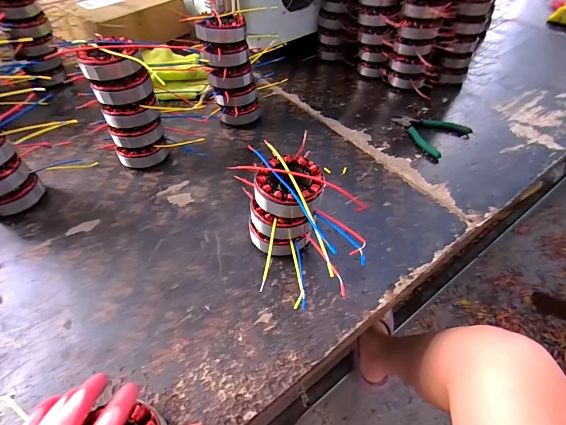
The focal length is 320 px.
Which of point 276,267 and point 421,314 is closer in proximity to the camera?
point 276,267

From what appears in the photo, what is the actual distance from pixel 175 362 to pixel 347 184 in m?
0.370

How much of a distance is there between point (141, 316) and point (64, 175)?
1.068 feet

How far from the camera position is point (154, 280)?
0.430 meters

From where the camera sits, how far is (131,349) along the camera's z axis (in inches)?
14.58

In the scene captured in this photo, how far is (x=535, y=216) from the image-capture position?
1225 millimetres

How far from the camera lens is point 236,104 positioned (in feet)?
2.097

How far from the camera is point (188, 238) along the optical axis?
477 millimetres

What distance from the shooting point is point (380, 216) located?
51.1 cm

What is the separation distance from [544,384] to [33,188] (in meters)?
0.707

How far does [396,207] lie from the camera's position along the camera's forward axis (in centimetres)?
52.1

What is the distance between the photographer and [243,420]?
1.057ft

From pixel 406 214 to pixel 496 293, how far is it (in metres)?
0.730

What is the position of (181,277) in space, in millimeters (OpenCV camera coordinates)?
(-136, 87, 433)

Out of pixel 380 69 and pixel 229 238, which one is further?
pixel 380 69

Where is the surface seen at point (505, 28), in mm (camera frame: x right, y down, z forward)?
(709, -587, 1031)

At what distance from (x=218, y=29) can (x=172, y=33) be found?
450 millimetres

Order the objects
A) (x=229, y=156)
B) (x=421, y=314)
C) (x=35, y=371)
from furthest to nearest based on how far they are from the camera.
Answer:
(x=421, y=314) → (x=229, y=156) → (x=35, y=371)

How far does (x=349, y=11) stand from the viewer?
2.591ft

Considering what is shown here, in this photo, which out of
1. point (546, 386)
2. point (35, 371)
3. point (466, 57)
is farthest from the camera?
point (466, 57)

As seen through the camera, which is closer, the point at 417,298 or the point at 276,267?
the point at 276,267

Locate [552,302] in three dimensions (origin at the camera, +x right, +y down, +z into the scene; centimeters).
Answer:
(78.2, 26.2, 93.6)

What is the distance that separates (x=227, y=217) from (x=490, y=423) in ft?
1.310
